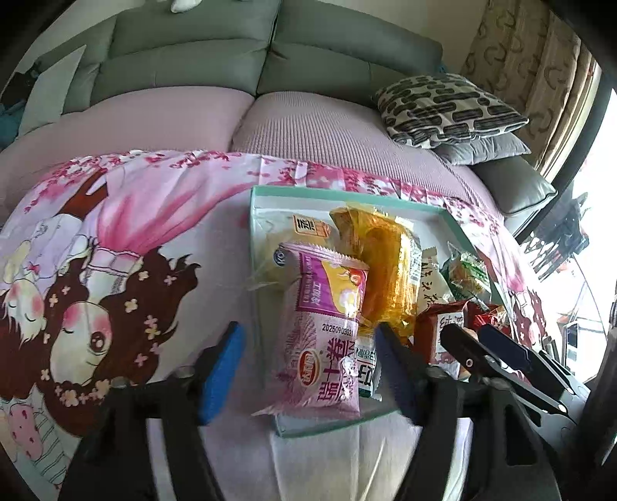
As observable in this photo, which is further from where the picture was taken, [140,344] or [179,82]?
[179,82]

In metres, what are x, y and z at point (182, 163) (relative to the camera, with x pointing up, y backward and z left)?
(0.143, -0.278, 0.176)

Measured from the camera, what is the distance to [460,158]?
1.671 feet

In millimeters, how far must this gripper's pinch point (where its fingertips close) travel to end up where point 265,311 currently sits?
63

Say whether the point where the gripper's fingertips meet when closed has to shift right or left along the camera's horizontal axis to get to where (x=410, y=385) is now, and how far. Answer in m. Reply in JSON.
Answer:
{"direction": "right", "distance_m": 0.038}

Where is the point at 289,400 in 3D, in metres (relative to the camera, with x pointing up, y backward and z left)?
(-0.066, -0.103, 0.009)

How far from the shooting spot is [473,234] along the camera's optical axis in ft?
1.182

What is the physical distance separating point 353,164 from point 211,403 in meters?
0.416

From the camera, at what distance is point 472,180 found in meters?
0.531

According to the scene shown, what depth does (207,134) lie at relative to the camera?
1.301 ft

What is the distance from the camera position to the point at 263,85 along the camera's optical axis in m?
0.693

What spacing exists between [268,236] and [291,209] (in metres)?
0.084

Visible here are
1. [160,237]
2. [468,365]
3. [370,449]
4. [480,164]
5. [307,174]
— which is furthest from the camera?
[480,164]

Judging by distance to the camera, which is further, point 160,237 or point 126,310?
point 160,237

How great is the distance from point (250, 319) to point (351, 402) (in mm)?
103

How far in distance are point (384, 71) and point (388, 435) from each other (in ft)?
3.603

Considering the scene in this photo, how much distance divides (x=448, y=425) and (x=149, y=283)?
22.5 centimetres

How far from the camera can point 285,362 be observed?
0.357ft

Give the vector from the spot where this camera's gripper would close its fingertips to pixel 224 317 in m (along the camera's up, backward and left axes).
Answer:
(-0.007, -0.049, 0.066)

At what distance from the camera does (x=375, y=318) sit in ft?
0.523

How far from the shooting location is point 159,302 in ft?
0.559

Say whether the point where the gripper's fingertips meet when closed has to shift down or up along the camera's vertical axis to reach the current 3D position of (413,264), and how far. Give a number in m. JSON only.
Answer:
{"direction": "up", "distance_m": 0.036}

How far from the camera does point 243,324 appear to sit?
0.591 ft

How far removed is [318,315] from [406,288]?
0.247ft

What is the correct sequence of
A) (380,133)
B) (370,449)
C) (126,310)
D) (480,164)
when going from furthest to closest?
(480,164) → (380,133) → (126,310) → (370,449)

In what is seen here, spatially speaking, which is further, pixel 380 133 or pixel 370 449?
pixel 380 133

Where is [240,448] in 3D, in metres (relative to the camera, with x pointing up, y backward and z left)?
(-0.126, -0.122, 0.046)
